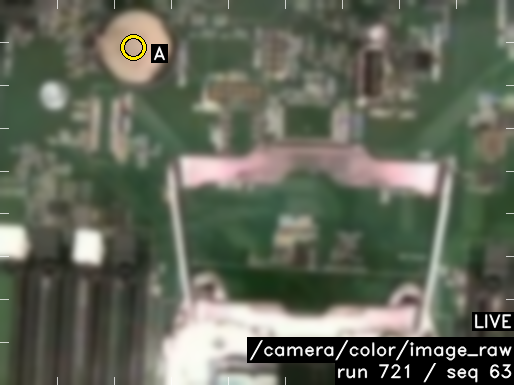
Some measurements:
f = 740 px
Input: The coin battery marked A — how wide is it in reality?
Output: ~2.2 cm
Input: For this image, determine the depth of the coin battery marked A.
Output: ~20.2 cm
